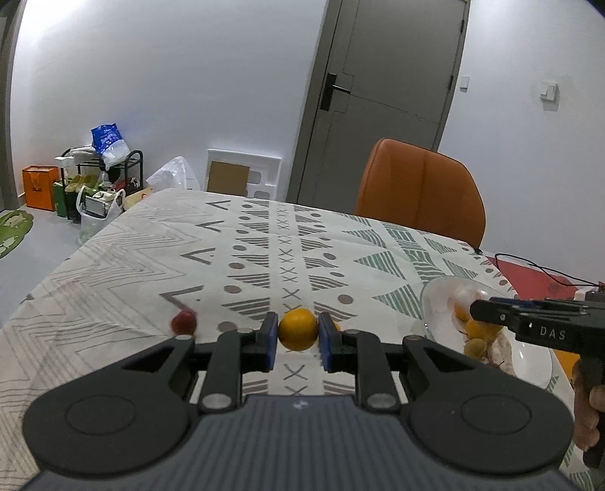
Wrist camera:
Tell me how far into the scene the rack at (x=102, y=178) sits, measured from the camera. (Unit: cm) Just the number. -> 143.9
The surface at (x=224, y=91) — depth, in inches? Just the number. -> 55.2
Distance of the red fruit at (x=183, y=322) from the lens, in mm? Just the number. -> 223
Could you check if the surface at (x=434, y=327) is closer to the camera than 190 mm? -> No
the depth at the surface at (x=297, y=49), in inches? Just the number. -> 50.7
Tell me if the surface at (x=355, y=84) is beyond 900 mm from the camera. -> Yes
